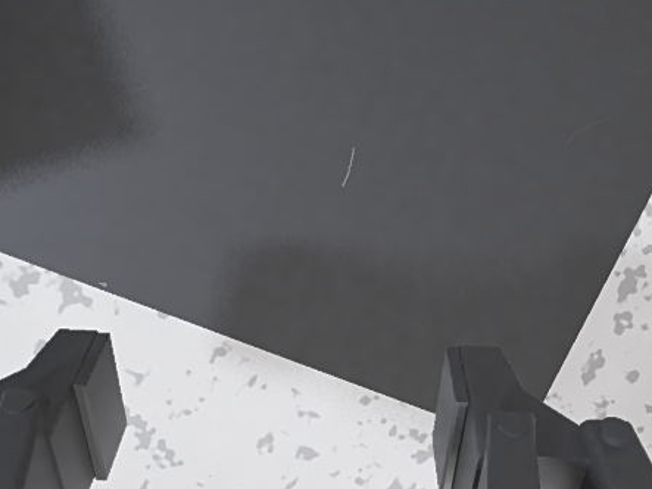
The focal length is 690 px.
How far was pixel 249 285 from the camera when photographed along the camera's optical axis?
174 mm

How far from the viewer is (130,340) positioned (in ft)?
0.573

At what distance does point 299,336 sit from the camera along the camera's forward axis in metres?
0.178

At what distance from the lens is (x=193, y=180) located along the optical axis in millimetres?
167

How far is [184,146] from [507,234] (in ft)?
0.277

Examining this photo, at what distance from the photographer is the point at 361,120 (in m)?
0.169

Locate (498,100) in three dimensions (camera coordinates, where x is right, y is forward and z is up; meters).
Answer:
(0.042, 0.172, 0.035)

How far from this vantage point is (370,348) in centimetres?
18.1

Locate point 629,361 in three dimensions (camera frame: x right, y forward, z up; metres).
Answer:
(0.084, 0.192, -0.033)

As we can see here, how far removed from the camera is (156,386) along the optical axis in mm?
178

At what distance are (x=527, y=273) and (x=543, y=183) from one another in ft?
0.078

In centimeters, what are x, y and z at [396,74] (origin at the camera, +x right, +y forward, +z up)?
(1.7, 16.7, 4.1)

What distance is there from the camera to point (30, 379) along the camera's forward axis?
112mm

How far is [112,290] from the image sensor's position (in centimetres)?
17.0
